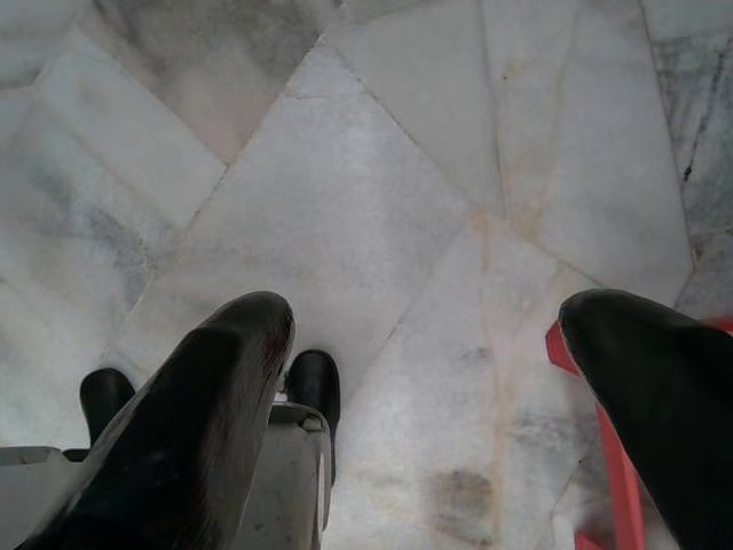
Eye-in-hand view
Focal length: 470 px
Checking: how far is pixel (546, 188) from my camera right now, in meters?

Around 0.646 m.

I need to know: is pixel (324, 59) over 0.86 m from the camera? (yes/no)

No.

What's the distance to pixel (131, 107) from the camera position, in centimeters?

Around 64.5 cm.

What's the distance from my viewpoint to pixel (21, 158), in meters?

Around 0.645 m.

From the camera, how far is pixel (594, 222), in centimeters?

Around 64.7 cm.

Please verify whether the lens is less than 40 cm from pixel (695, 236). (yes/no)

No.

